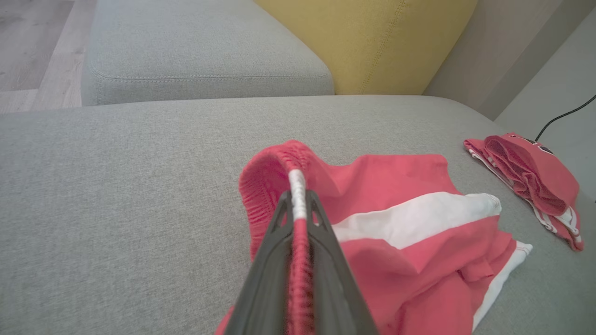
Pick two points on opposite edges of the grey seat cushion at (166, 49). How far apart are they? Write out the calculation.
Real span ≈ 50.8 cm
Endpoints: (86, 53), (302, 43)
Apparent span = √((302 - 86)² + (53 - 43)²) = 216 px
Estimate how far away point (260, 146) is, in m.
0.265
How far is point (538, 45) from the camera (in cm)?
55.4
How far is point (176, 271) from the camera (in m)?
0.159
